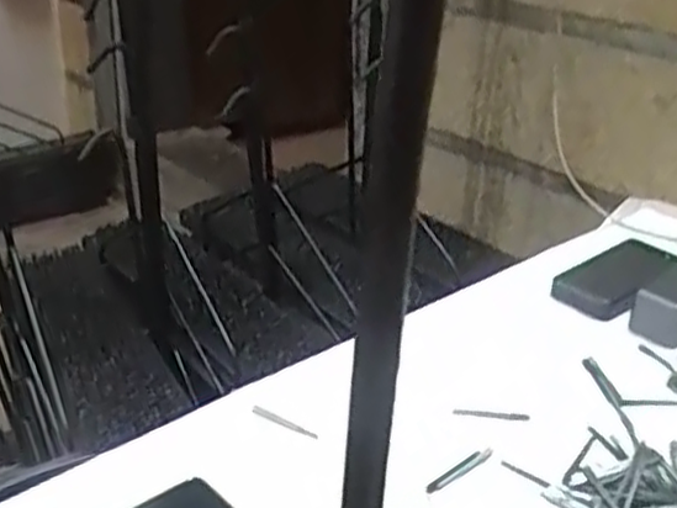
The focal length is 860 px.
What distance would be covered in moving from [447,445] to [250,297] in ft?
1.95

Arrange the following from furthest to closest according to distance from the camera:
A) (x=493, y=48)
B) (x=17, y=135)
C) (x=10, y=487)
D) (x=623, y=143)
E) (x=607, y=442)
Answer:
1. (x=17, y=135)
2. (x=493, y=48)
3. (x=623, y=143)
4. (x=607, y=442)
5. (x=10, y=487)

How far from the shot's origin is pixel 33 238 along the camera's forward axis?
93.91 inches

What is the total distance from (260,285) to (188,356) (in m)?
0.17

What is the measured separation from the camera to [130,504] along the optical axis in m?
0.64

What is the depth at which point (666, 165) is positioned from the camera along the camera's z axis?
1.21 m

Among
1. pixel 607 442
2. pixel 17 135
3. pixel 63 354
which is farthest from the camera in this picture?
pixel 17 135

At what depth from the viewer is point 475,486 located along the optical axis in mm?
686

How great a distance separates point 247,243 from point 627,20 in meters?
0.65

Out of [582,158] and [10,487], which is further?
[582,158]

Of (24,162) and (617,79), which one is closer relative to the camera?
(617,79)

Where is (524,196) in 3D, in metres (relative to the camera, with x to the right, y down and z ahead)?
(0.308, -0.095, 1.436)

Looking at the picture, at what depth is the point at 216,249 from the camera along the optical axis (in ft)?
4.49

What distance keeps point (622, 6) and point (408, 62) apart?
0.34 metres

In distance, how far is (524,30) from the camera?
1386mm

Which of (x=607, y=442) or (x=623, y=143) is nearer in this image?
(x=607, y=442)

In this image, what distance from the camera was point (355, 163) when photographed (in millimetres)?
1478

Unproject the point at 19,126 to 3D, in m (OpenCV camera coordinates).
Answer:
(-0.886, -0.354, 2.337)

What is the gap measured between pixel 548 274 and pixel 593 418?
26.7 cm

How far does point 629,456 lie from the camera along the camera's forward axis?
722mm

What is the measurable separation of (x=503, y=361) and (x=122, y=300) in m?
0.68

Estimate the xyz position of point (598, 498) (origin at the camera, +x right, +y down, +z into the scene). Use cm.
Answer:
(20.3, 19.1, 67.8)

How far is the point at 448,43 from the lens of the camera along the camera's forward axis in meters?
1.44
